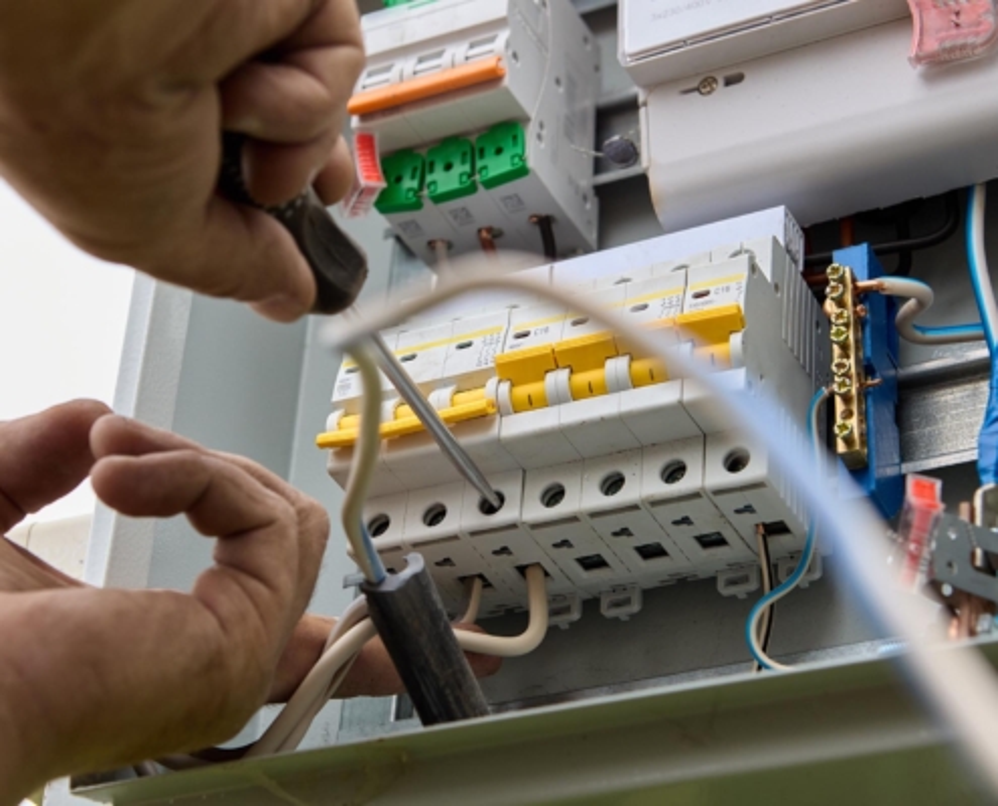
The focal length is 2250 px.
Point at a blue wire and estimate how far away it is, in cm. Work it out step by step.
Location: (803, 557)
Opposite edges: (761, 665), (823, 389)
Span in pixels = √((823 − 761)² + (665 − 389)²) = 283 px
Actual span ≈ 8.5 cm
Depth = focal length × actual span / span in pixels = 2250 × 8.5 / 283 = 67.6 cm
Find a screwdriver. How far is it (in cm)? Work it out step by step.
Location: (343, 289)
Opposite edges: (226, 131), (496, 506)
Span in pixels = √((496 − 226)² + (506 − 131)²) = 462 px
Actual span ≈ 11.4 cm
Depth = focal length × actual span / span in pixels = 2250 × 11.4 / 462 = 55.5 cm
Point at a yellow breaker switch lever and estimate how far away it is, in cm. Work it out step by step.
Location: (410, 422)
Opposite edges: (315, 440), (492, 401)
Span in pixels = √((492 − 315)² + (440 − 401)²) = 181 px
Actual span ≈ 5.7 cm
Depth = focal length × actual span / span in pixels = 2250 × 5.7 / 181 = 70.9 cm
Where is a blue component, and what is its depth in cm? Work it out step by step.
Location: (882, 395)
Opposite edges: (867, 244), (888, 516)
Span in pixels = √((888 − 867)² + (516 − 244)²) = 273 px
Actual span ≈ 8.5 cm
Depth = focal length × actual span / span in pixels = 2250 × 8.5 / 273 = 70.1 cm
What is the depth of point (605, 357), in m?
0.690
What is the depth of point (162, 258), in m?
0.520
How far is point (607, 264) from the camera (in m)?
0.744
